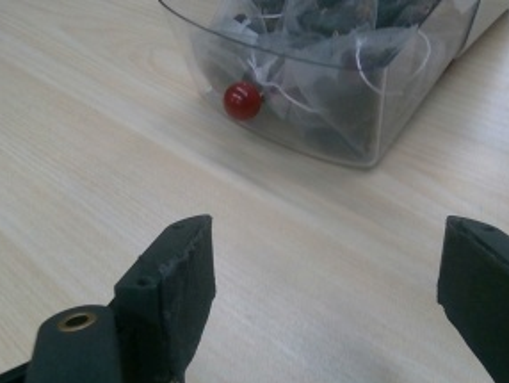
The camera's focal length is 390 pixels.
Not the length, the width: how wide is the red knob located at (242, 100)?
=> 17 millimeters
